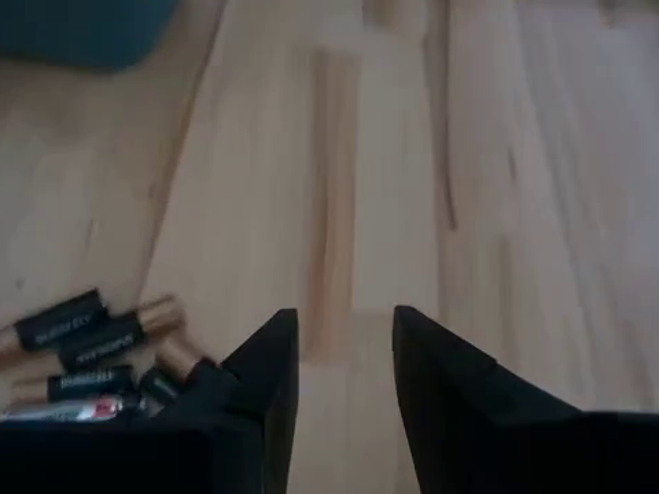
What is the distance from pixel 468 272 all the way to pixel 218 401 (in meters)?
0.183

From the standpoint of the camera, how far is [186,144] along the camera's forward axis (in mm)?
232

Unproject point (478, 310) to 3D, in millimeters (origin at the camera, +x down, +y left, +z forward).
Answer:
(30, -69, 215)

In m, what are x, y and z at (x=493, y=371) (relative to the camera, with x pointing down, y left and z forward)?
(0.020, -0.026, 0.074)

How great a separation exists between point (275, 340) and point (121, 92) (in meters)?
0.218

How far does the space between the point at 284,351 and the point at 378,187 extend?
0.171 meters

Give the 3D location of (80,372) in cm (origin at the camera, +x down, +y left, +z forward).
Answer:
(4.8, 9.5, 16.3)

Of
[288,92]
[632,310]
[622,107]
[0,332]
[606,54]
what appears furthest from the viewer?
[606,54]

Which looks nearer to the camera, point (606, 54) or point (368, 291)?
point (368, 291)

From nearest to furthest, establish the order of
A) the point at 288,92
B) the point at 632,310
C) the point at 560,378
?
the point at 560,378
the point at 632,310
the point at 288,92

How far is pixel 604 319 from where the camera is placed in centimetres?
22.5

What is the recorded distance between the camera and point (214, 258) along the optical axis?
0.204m

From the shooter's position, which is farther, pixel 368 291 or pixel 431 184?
pixel 431 184

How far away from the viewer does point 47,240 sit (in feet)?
0.635

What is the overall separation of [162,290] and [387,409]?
0.108 metres

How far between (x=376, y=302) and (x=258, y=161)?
0.315ft

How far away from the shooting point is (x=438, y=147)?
0.859 feet

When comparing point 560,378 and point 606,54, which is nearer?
point 560,378

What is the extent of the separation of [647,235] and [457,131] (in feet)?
0.380

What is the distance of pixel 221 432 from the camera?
0.135 ft

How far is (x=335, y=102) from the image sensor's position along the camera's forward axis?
0.266 m

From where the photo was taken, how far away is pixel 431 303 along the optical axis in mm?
213

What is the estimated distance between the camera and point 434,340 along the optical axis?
86 mm
